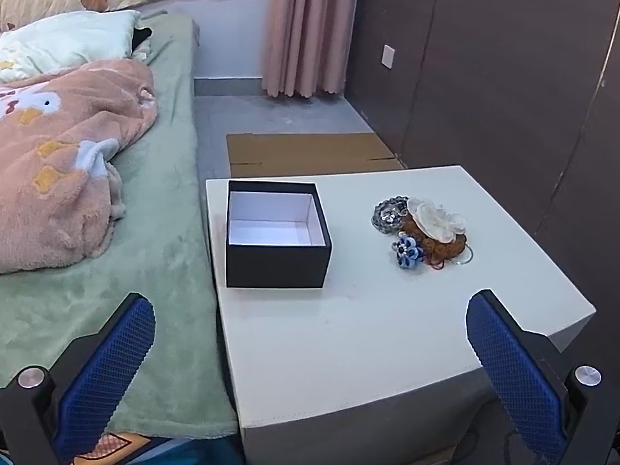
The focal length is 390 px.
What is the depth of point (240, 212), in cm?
48.3
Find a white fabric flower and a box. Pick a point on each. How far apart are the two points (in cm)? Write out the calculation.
White fabric flower: pixel (433, 218), depth ≈ 49.2 cm
Box: pixel (277, 235), depth ≈ 47.9 cm
Offset across the image ≈ 20.2 cm
Depth offset = 49.2 - 47.9 = 1.3 cm
Total distance = sqrt(offset across the image^2 + depth offset^2) = sqrt(20.2^2 + 1.3^2) = 20.2 cm
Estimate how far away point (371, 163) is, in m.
1.581
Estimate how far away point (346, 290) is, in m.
0.418
